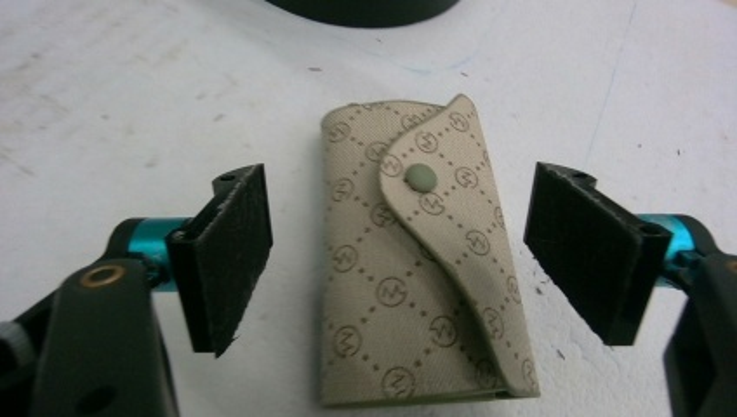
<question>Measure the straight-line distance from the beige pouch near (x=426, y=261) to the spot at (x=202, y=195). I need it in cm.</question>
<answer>8.6</answer>
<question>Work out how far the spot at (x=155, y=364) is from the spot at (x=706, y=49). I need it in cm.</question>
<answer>32.6</answer>
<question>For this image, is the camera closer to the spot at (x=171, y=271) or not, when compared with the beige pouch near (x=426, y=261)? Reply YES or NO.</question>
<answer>YES.</answer>
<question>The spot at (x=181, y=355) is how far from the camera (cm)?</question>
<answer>11.7</answer>
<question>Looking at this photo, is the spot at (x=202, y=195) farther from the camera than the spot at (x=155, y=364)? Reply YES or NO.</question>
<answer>YES.</answer>
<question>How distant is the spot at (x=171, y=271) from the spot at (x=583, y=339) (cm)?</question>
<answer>13.6</answer>
